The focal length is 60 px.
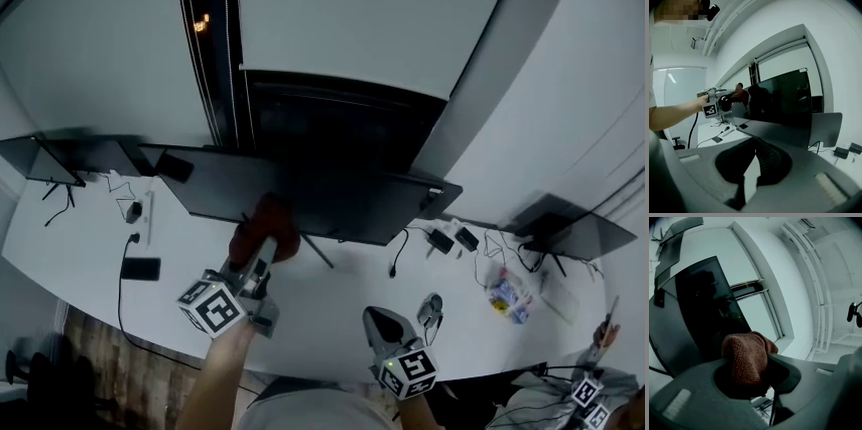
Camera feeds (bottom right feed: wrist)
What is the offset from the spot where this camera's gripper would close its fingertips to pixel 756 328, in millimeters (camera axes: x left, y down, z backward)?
(-7, 14, -611)

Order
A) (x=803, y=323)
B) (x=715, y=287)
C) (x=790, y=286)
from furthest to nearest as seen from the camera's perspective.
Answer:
(x=803, y=323) → (x=790, y=286) → (x=715, y=287)

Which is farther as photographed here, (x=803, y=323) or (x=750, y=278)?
(x=803, y=323)

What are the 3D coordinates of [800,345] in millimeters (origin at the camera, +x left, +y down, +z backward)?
(-730, 358, -855)

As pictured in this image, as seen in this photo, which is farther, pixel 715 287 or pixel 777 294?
pixel 777 294

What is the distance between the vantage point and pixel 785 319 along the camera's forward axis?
78.8 centimetres

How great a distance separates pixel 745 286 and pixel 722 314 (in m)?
0.642

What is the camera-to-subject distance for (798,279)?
774mm

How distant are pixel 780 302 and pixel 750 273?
1.616 ft

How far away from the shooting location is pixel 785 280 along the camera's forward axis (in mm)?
618

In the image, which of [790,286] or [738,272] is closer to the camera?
[738,272]

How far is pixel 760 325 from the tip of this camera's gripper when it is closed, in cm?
63.6

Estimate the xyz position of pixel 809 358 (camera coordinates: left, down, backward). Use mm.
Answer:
(-1403, 937, -1219)

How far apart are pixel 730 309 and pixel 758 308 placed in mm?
574

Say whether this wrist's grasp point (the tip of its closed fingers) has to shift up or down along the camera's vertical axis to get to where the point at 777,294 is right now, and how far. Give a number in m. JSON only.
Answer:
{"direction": "up", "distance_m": 0.400}

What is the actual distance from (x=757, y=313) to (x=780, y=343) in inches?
20.02

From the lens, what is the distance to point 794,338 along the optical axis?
747 millimetres

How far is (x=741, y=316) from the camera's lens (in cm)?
18.0

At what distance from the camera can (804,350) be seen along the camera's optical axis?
96.2 cm

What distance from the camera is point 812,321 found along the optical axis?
42.26 inches

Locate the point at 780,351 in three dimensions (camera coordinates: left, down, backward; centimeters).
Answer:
(-30.1, 33.3, -67.2)

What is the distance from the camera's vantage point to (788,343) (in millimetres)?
731

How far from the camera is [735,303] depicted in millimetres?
170

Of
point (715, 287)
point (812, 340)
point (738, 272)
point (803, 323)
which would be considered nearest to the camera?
point (715, 287)

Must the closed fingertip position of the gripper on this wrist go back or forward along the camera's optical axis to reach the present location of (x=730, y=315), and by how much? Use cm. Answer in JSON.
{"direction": "forward", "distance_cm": 5.6}

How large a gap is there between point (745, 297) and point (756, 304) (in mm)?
155

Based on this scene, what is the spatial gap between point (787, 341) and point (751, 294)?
0.751 meters
